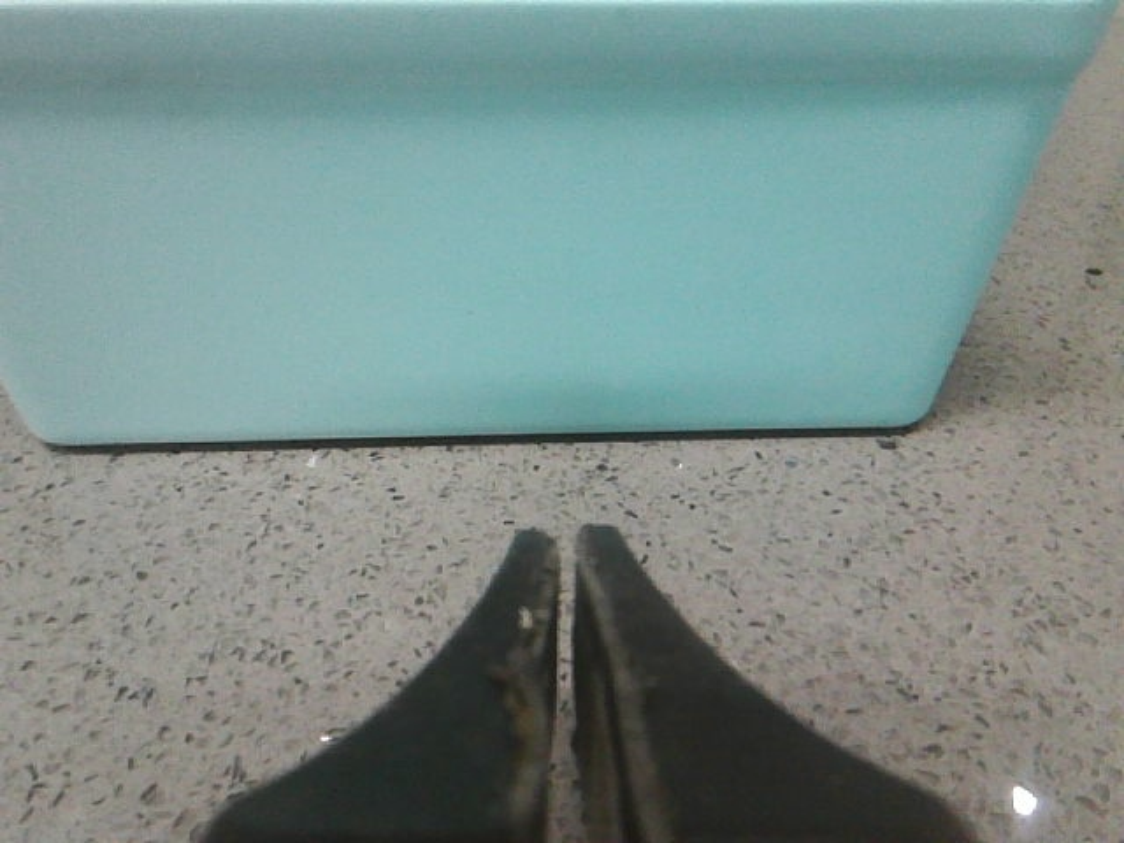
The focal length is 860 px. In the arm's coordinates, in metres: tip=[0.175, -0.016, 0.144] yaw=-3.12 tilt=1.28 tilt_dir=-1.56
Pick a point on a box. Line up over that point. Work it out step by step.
Box: at (360, 218)
Going straight down, the gripper lands at: (541, 807)
Gap right in the image ≈ -0.041 m
Gap up in the image ≈ 0.085 m
Image right, in the arm's axes = (cos(yaw), sin(yaw)) = (cos(-3.12), sin(-3.12)) = (-1.000, -0.022)
Image up, in the arm's axes = (-sin(yaw), cos(yaw)) = (0.022, -1.000)
Move = gap right · image right + gap up · image up = -0.041 · (-1.000, -0.022) + 0.085 · (0.022, -1.000) = (0.043, -0.084) m
Target = tip + move = (0.175, -0.016) + (0.043, -0.084) = (0.218, -0.100) m
Distance to move = √(0.043² + (-0.084)²) = 0.094 m
Lined up before the move (within 0.02 m)? 0.094 ≥ 0.02, so no
